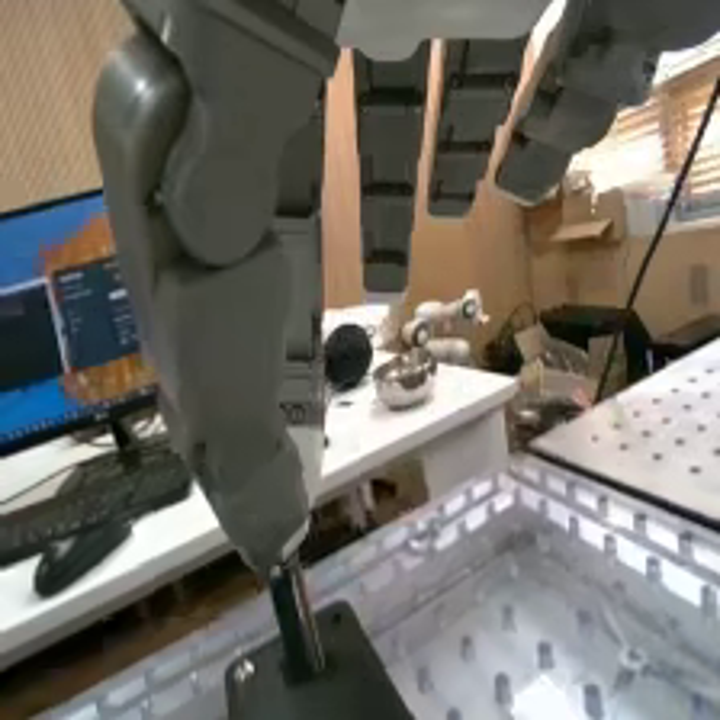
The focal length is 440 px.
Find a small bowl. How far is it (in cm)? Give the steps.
Position in the image: (409, 377)
Endpoints: (377, 392), (436, 368)
Size in the image = sqrt((436 - 377)**2 + (392 - 368)**2) = 64 px
True size ~ 10.8 cm
Distance from the camera = focal length * true size / size in the image = 440 * 10.8 / 64 = 74.2 cm
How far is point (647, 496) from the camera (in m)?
0.276
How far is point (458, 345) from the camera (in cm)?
267.4
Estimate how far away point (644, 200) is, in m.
2.546
